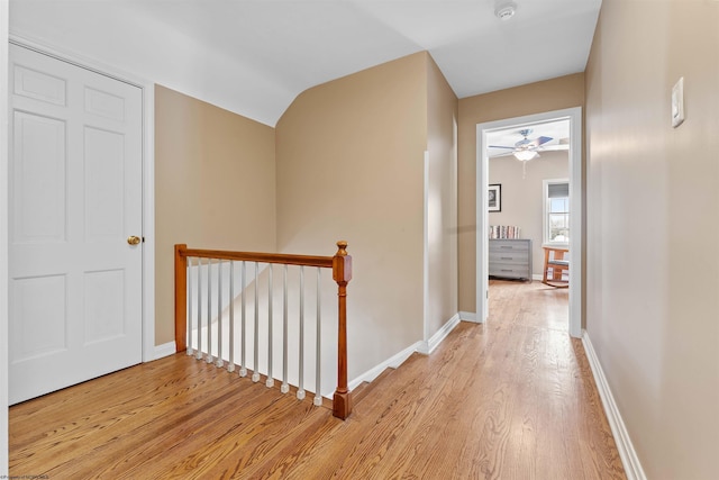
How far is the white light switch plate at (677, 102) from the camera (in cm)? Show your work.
Edges: (677, 81), (678, 126)
Physical span ~ 12.8 cm
Apparent span = sqrt((678 - 677)**2 + (126 - 81)**2) = 45 px
Focal length ~ 330 px
Distance = focal length * physical span / apparent span = 330 * 12.8 / 45 = 93.9 cm
